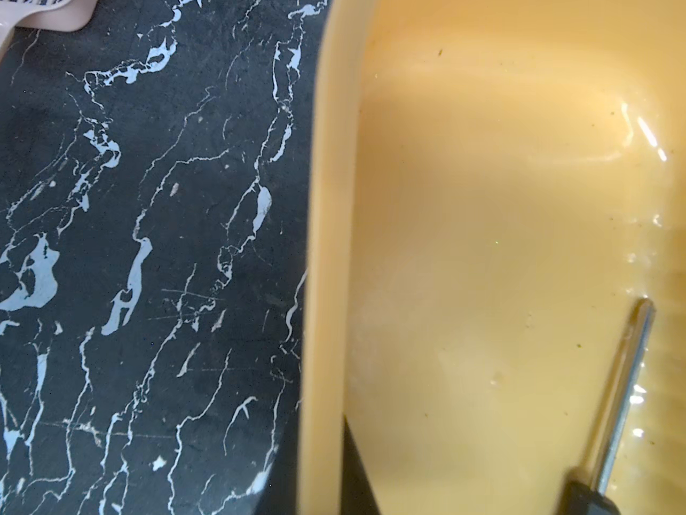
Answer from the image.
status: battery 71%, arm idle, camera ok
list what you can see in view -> A yellow plastic tray, a metal rod with a dark end inside it, part of a pale pink item at the top left, and a dark gripper tip at the bottom edge.
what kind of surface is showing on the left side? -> It's a black marble-patterned surface with white veins.
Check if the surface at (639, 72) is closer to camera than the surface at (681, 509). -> yes
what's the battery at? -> 71%
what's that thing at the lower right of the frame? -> It's a thin metal rod with a dark end, which looks like a screwdriver.
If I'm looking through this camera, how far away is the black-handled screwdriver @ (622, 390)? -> about 14.9 centimeters
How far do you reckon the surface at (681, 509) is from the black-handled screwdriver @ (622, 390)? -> about 4.0 centimeters
